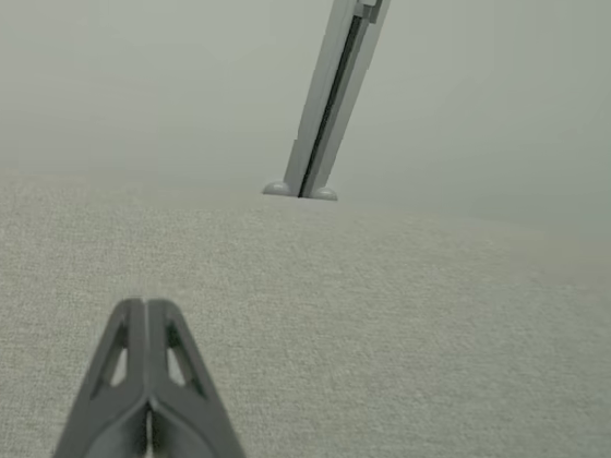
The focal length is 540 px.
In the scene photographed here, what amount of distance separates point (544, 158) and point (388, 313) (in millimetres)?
662

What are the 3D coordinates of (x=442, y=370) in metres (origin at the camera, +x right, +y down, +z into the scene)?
(0.073, 0.077, 0.310)

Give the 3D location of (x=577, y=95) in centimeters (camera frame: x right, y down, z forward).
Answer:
(37.0, -18.4, 87.5)

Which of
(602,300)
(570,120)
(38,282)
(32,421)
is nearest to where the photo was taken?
(32,421)

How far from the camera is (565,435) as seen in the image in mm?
294

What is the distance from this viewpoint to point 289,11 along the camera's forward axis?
0.726 metres

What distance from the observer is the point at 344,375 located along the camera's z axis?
284 mm

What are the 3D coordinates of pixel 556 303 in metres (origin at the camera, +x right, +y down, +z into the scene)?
(0.170, 0.053, 0.418)

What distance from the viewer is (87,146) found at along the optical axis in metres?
0.743

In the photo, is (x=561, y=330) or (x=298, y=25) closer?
(x=561, y=330)

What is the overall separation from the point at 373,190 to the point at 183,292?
0.610 metres

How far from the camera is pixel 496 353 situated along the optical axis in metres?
0.340

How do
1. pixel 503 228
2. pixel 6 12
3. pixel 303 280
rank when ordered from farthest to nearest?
pixel 6 12 > pixel 503 228 > pixel 303 280

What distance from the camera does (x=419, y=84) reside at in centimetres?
81.6

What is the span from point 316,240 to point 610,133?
0.674 m

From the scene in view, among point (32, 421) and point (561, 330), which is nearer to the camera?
point (32, 421)

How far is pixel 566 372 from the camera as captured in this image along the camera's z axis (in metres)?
0.342

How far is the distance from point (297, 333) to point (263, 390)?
0.052m

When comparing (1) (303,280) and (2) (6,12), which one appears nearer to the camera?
(1) (303,280)

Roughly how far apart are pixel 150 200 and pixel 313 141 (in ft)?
1.452

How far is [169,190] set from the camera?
453 mm

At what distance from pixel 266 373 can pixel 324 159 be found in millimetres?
604

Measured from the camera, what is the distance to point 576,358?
0.358 meters
